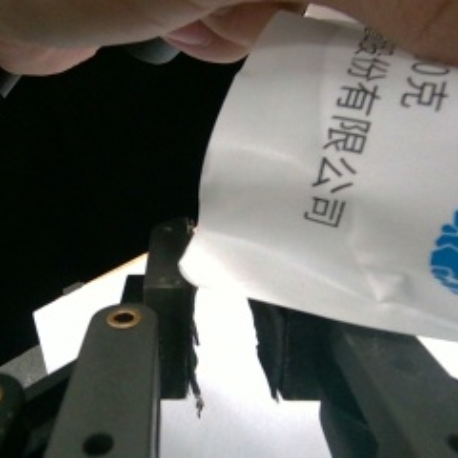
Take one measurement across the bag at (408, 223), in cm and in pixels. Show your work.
Actual span ≈ 4.0 cm
Endpoints: (382, 328), (448, 67)
Span in pixels = √((448 − 382)² + (328 − 67)²) = 269 px
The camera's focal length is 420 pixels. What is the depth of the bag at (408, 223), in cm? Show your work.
Depth = focal length × actual span / span in pixels = 420 × 4.0 / 269 = 6.2 cm
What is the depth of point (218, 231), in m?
0.072
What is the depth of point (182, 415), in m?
0.240
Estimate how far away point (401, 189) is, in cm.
5.9
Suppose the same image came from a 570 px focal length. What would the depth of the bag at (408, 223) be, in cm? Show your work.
Depth = focal length × actual span / span in pixels = 570 × 4.0 / 269 = 8.5 cm
